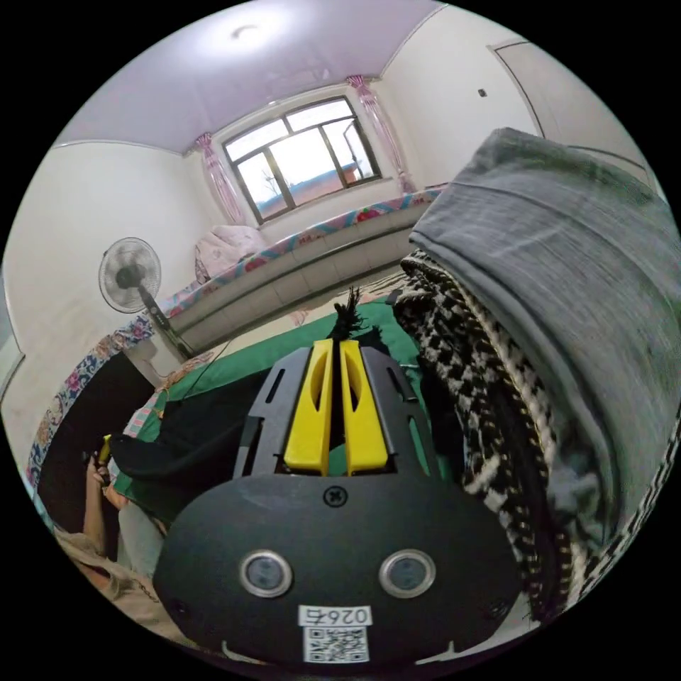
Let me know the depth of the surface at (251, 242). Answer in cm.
223.9
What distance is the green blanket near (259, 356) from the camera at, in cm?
76.7
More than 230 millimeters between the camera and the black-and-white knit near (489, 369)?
nope
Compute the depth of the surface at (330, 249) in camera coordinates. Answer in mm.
1208
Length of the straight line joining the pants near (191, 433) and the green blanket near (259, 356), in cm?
39.5
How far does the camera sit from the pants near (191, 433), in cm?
52.2
